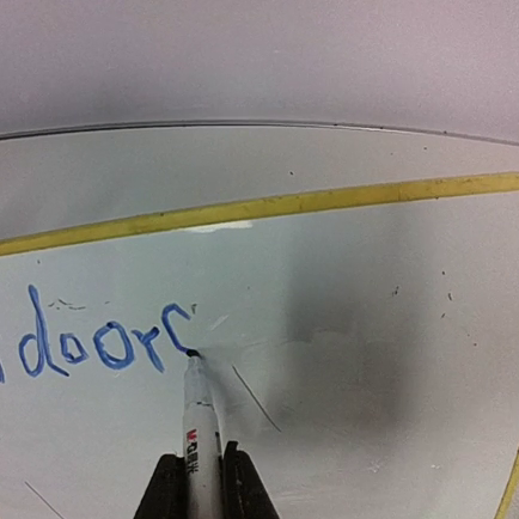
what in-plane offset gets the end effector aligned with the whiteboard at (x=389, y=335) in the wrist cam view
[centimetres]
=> 6.1 centimetres to the right, 1.0 centimetres up
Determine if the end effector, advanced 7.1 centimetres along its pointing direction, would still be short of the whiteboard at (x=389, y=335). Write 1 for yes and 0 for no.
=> 0
